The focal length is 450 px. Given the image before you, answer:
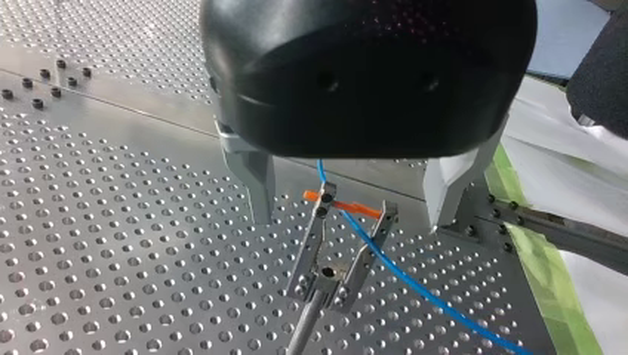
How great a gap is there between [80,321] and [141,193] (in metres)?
0.13

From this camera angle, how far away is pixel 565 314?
417 millimetres

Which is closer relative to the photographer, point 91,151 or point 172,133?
point 91,151

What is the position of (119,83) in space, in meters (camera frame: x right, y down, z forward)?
(-0.230, -0.124, 0.520)

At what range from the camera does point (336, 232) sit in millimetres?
418

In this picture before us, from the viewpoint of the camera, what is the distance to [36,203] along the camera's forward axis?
13.79 inches

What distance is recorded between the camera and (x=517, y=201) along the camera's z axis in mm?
562

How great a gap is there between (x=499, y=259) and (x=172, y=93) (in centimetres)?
41.0

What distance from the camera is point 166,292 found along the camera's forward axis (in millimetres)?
316

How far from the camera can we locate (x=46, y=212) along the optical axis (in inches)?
13.53

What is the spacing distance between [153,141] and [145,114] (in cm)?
5.2

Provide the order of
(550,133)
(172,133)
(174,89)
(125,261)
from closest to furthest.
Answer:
(125,261) → (172,133) → (174,89) → (550,133)

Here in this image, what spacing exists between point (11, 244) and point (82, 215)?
52 millimetres

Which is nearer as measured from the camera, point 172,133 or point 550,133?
point 172,133

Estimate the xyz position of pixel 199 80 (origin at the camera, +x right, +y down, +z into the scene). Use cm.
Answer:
(-15.5, -14.4, 58.3)

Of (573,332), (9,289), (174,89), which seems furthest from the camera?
(174,89)

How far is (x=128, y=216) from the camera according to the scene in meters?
0.36

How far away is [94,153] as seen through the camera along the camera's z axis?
0.41m

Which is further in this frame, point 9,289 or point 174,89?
point 174,89

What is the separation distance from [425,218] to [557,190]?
26.1 centimetres

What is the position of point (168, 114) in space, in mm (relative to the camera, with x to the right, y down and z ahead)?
(-167, -85, 498)

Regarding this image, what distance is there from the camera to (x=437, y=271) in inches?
16.32

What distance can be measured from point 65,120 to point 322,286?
0.36m
